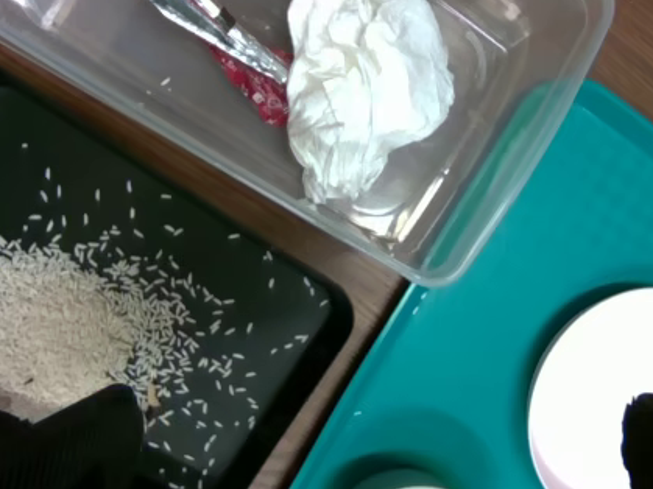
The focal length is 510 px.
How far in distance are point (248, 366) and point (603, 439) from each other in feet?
0.898

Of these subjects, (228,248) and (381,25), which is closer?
(381,25)

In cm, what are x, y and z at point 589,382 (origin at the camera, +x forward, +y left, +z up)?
(36.1, -19.8, -10.4)

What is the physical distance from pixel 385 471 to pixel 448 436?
5.1cm

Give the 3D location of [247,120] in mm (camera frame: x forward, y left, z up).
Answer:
(331, 50, 79)

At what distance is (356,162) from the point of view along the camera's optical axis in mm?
307

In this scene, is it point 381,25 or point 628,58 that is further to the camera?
point 628,58

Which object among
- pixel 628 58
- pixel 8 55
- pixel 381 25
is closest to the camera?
pixel 381 25

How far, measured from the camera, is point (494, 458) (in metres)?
0.367

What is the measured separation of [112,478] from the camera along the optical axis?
9.2cm

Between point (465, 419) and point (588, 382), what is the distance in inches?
3.86

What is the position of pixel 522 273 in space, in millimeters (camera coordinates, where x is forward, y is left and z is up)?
(358, -144, -21)

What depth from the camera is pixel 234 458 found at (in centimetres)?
35.1

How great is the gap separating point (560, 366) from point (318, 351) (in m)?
0.178

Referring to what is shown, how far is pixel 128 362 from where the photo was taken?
340 mm

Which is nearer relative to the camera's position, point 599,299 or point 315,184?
point 315,184

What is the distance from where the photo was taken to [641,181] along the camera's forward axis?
35.9 centimetres

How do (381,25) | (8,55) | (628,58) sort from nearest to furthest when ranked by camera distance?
(381,25) → (8,55) → (628,58)

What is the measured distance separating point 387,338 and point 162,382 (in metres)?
0.149

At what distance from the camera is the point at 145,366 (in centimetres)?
34.1

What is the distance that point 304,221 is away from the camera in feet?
1.130

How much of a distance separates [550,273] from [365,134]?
178 millimetres

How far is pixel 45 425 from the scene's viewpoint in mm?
80
